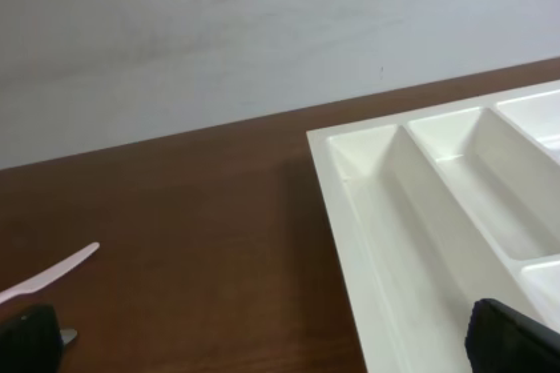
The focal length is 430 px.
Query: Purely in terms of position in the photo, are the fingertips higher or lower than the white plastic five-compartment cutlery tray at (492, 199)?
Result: lower
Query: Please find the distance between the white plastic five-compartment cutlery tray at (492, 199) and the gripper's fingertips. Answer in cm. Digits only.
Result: 33.4
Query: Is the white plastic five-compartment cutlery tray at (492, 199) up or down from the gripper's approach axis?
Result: down
